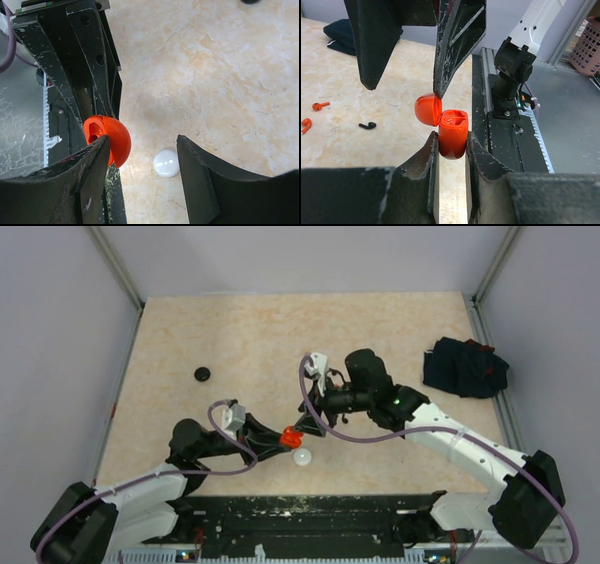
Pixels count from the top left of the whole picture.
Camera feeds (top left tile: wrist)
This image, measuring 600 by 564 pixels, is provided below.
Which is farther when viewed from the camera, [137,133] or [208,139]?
[137,133]

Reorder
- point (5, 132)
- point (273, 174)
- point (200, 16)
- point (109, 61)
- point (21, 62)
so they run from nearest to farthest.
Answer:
1. point (109, 61)
2. point (273, 174)
3. point (200, 16)
4. point (5, 132)
5. point (21, 62)

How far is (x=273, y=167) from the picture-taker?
0.30 metres

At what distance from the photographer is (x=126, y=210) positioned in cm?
33.3

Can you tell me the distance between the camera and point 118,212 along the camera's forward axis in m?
0.34

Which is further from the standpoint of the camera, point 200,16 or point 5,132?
point 5,132

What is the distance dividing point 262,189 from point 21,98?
559 millimetres

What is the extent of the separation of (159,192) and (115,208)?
9.3 centimetres

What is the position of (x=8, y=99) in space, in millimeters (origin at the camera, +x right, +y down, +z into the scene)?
(-372, -36, 479)

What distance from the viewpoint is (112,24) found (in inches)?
18.85

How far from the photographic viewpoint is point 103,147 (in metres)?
0.12

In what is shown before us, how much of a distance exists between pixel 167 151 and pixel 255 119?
0.17 m

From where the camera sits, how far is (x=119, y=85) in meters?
0.21

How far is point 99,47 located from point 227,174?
134mm

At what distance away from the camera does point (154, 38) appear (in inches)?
17.02

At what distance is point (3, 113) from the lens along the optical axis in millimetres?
468

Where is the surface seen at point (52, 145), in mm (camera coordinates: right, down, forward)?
(-214, 72, 404)
